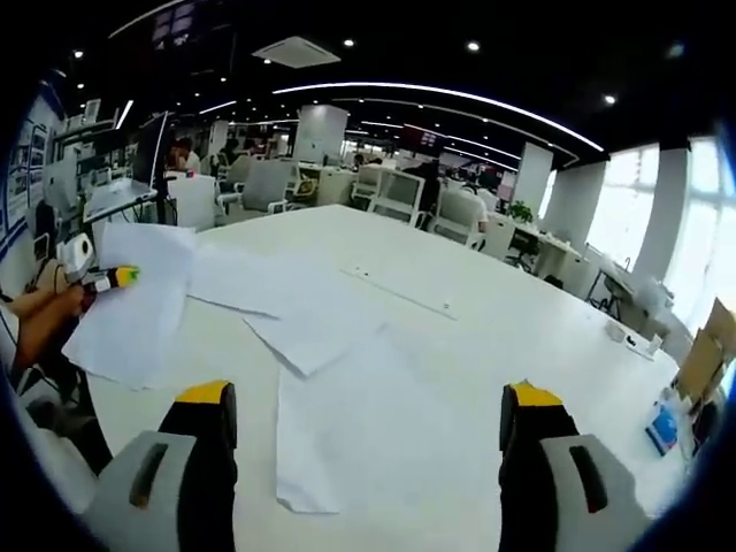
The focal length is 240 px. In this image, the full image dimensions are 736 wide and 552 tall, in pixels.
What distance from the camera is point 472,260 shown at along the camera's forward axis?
2.771 ft

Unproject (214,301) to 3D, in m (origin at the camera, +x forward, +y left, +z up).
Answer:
(0.365, 0.272, -0.040)

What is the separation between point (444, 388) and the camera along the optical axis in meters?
0.306

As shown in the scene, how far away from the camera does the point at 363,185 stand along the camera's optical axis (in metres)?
3.564

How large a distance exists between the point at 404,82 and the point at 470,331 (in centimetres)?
448.5

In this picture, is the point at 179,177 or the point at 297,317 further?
the point at 179,177

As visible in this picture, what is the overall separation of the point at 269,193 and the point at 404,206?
1276mm

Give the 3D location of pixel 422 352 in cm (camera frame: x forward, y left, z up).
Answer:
(36.8, -8.7, -11.7)

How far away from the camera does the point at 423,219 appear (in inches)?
95.03

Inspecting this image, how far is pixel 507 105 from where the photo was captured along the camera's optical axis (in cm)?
255.7

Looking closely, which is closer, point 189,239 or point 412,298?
point 189,239

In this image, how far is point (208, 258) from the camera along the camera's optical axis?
48.9cm

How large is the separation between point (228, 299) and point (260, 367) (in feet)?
0.555

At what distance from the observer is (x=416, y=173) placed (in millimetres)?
2323

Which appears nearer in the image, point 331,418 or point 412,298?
point 331,418

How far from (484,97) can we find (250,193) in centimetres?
375.8

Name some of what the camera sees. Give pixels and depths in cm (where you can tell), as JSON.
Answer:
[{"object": "cardboard box", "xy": [702, 362]}, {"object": "held sheets", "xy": [144, 305]}, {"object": "loose sheet", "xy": [334, 443], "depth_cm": 21.1}]

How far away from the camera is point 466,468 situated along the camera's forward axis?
194 mm
